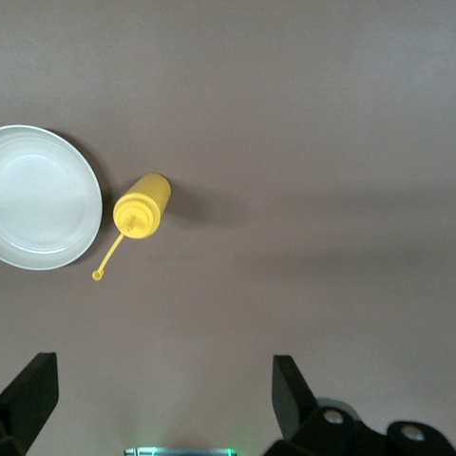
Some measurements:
Input: Give the along-axis distance from the fingertip plane to the plate near (28, 194). Reply in plain English.
Output: The forward offset of the plate near (28, 194) from the gripper's fingertips along the approach axis is 0.355 m.
Input: What is the separation between the fingertips and the yellow squeeze bottle near (140, 208)? Reply in plain English.
Output: The distance from the fingertips to the yellow squeeze bottle near (140, 208) is 0.214 m.
Input: Relative to the gripper, how far over to the left or right is the plate near (28, 194)? Reply in plain English.
Output: The lateral shift required before the jaws line up with the plate near (28, 194) is 0.212 m to the left.
Input: From the wrist camera's point of view, how high or low is the plate near (28, 194) relative to the gripper's aim? Reply in plain English.
Output: According to the wrist camera, the plate near (28, 194) sits relative to the claw's center line at 0.068 m up.
